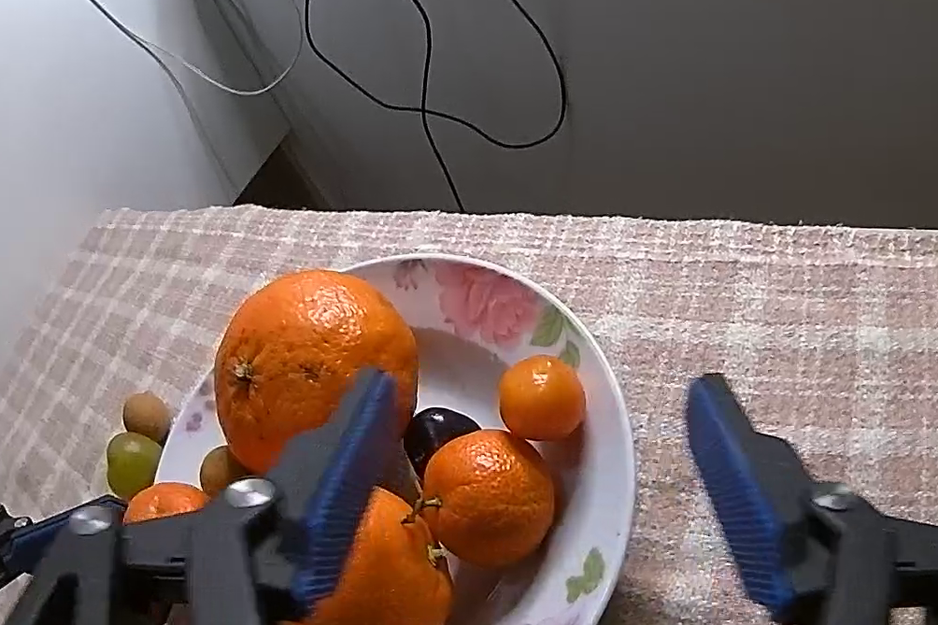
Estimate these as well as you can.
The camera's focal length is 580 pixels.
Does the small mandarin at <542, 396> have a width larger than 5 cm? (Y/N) N.
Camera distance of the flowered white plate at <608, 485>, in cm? Maybe 14.0 cm.
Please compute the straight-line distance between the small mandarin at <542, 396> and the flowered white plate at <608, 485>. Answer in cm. Straight line: 3.0 cm.
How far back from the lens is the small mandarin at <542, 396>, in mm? About 145 mm from the camera.
